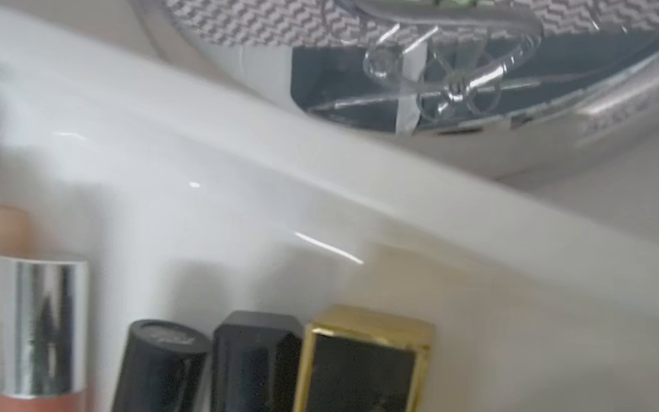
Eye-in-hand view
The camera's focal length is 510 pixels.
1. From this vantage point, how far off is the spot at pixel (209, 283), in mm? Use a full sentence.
In camera coordinates, the spot at pixel (209, 283) has a depth of 123 mm.
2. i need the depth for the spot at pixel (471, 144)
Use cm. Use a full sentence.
The z-distance from the camera to the spot at pixel (471, 144) is 10.9 cm.
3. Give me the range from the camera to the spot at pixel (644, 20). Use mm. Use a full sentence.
The z-distance from the camera to the spot at pixel (644, 20) is 101 mm.
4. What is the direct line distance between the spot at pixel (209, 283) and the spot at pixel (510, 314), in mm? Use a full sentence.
The distance from the spot at pixel (209, 283) to the spot at pixel (510, 314) is 68 mm.
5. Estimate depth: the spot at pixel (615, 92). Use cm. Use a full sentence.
From the lens, the spot at pixel (615, 92) is about 10.3 cm away.
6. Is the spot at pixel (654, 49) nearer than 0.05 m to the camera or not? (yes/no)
no
